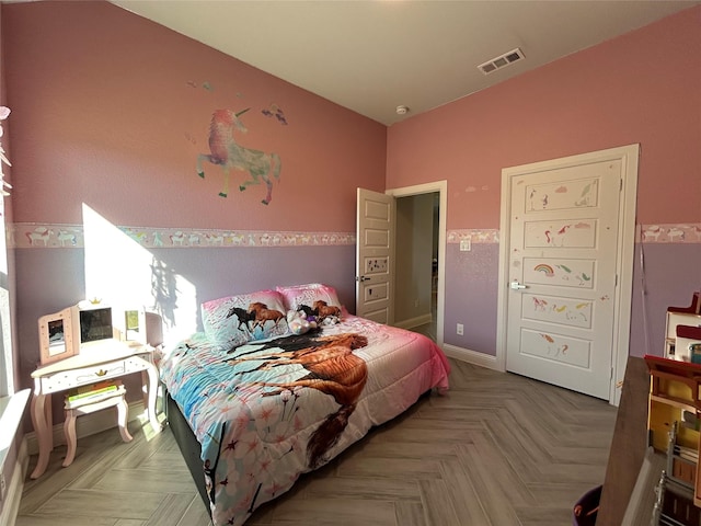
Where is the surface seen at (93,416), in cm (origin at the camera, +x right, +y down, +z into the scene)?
(-180, 108, 201)

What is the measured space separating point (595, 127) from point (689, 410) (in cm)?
261

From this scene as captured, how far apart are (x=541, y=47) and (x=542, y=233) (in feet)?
5.14

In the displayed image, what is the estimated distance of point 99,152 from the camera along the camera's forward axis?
78.7 inches

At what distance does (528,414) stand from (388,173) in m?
3.13

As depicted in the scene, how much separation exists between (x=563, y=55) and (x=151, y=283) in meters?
3.93

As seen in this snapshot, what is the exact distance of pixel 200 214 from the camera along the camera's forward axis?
2.44 meters

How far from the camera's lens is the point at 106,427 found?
206 cm

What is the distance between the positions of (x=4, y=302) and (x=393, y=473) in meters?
2.29

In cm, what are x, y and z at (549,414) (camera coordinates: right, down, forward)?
(156, 119, 226)

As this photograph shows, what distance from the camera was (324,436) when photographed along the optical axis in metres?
1.67

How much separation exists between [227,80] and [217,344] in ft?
7.43

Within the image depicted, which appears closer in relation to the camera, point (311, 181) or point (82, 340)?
point (82, 340)

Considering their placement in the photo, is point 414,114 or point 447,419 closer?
point 447,419

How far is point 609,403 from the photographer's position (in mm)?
2385

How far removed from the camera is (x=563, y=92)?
2539 millimetres

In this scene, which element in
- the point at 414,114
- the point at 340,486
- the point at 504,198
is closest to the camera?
the point at 340,486

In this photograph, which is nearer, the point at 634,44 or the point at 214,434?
the point at 214,434

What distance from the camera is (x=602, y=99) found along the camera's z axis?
2350 mm

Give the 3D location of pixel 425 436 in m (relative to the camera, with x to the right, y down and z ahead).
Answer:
(0.52, 1.21, 2.00)

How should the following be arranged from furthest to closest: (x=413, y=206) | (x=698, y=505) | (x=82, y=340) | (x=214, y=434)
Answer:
(x=413, y=206), (x=82, y=340), (x=214, y=434), (x=698, y=505)

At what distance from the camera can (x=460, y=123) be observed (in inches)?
127

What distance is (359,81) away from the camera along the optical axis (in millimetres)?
2910
